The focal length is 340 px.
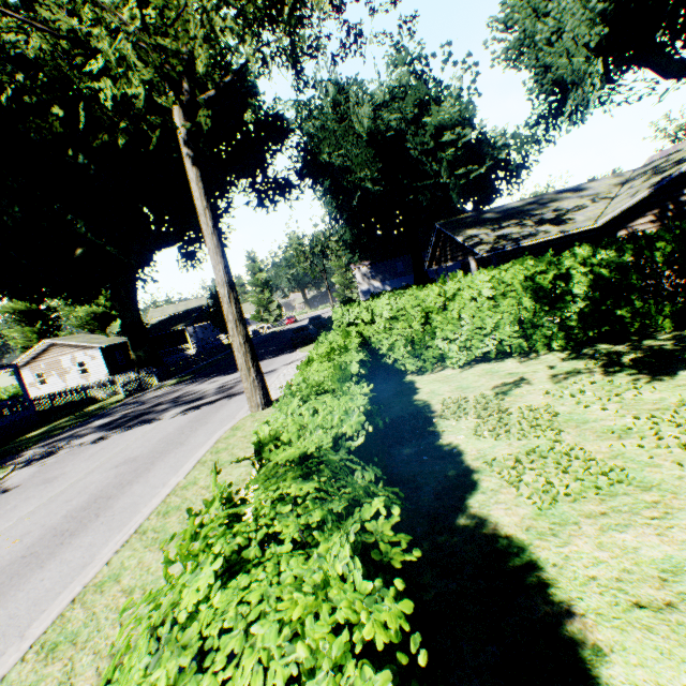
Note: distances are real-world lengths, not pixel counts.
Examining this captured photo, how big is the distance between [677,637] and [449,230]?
1642 centimetres

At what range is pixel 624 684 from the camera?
2.68m

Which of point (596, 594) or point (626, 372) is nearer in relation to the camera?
point (596, 594)

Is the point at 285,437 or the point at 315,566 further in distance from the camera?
the point at 285,437

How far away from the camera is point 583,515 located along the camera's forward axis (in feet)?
14.4

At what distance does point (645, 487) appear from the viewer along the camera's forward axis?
15.0 feet

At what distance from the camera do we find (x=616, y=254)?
961 cm

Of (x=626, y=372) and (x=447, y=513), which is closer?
(x=447, y=513)

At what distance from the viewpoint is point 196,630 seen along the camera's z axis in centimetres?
168

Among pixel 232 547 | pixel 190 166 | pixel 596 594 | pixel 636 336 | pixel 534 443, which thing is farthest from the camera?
pixel 190 166

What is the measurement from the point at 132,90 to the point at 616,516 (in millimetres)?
15639

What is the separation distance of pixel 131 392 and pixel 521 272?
26.5m

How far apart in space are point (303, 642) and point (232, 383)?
20.1 meters

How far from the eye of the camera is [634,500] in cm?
440

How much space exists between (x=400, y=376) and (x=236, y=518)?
994cm

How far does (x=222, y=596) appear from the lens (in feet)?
5.82

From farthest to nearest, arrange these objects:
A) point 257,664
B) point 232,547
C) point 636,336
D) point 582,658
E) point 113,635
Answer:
point 636,336
point 113,635
point 582,658
point 232,547
point 257,664

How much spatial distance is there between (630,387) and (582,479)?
373 centimetres

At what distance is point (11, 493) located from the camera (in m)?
11.0

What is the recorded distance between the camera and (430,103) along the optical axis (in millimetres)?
36875

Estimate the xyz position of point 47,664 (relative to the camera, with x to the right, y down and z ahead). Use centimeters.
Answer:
(-355, 386, 412)

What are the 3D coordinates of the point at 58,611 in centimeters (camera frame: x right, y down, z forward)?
(-412, 389, 496)

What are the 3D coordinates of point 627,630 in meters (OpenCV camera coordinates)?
(2.51, 2.54, 3.03)
